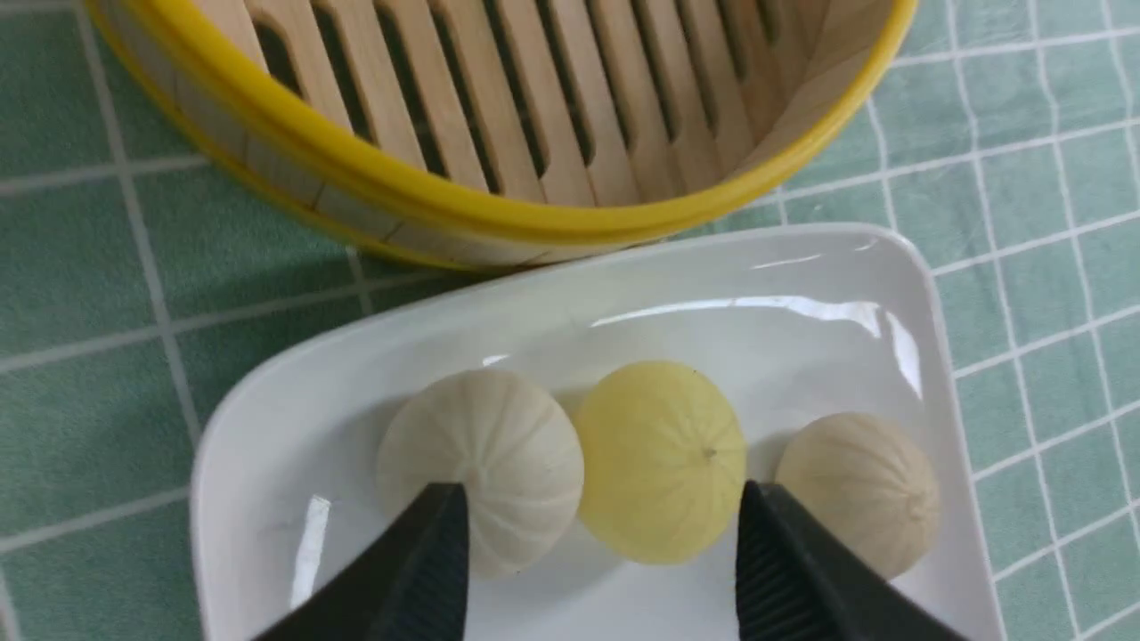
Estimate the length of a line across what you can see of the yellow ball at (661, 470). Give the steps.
Actual size ≈ 5.3 cm
Opposite edges: (646, 362), (674, 563)
Apparent size = √((674 - 646)² + (563 - 362)²) = 203 px
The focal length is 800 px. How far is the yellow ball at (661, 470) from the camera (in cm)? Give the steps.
Distance from the camera = focal length × actual size / apparent size = 800 × 5.3 / 203 = 20.9 cm
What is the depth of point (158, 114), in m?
0.201
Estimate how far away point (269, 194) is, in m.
0.198
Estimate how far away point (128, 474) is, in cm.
19.6
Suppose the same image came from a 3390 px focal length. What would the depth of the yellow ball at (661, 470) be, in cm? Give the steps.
Distance from the camera = focal length × actual size / apparent size = 3390 × 5.3 / 203 = 88.5 cm
